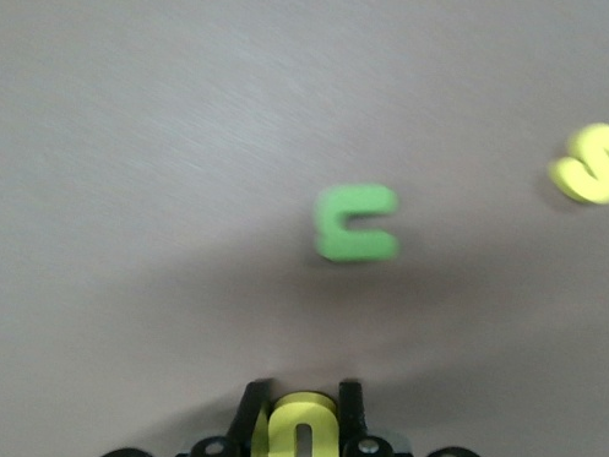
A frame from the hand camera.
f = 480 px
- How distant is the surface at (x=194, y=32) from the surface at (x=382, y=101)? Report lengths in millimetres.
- The real-world distance between the surface at (x=382, y=101) and the surface at (x=194, y=32) is approximately 64 millimeters.
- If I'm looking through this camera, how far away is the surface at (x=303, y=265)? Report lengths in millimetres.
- The surface at (x=303, y=265) is at a depth of 156 millimeters.
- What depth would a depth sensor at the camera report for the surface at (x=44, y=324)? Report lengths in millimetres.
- The surface at (x=44, y=324) is at a depth of 159 millimeters.
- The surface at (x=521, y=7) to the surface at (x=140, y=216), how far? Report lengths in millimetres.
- A string stretched from the surface at (x=521, y=7) to the surface at (x=140, y=216) would measure 140 millimeters.
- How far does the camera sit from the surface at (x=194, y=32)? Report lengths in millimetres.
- Along the camera's viewing axis, the surface at (x=194, y=32) is 152 millimeters out.
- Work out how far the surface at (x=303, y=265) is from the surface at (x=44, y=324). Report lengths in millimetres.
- A straight line from the surface at (x=303, y=265) to the surface at (x=44, y=324) would be 86 millimeters long.
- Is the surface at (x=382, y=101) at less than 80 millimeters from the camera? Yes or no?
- no
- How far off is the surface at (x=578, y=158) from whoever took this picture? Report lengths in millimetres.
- The range from the camera to the surface at (x=578, y=158) is 147 millimeters.
